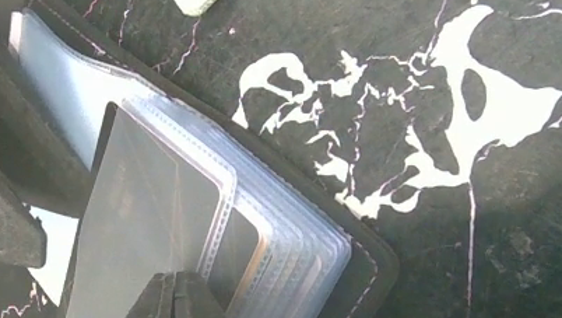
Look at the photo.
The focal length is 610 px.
Of the spot at x=399, y=125 and the spot at x=137, y=0, which has the smaller depth?
Answer:
spot at x=399, y=125
i need the depth for the spot at x=195, y=126
[millimetres] Number only.
Answer:
160
How far from the camera would you say the spot at x=313, y=255 is? [millimetres] Number only.
Answer:
138
Compute the norm of the vector from the spot at x=195, y=126 to the spot at x=137, y=0. [millimetres] Number only.
Answer:
50
What's the distance to the spot at x=92, y=161 from the camera position? [millimetres] Number only.
Answer:
176
camera to the spot at x=550, y=276 distance pls
[millimetres] Number only.
Answer:
123
